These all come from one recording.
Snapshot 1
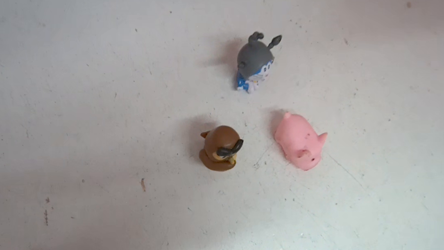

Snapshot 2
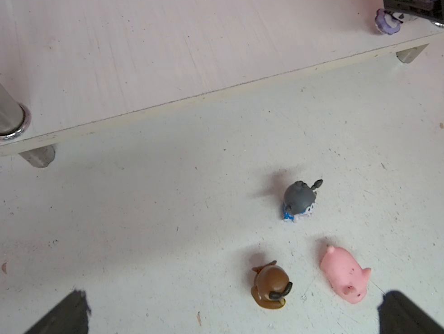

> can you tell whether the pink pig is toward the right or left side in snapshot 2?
right
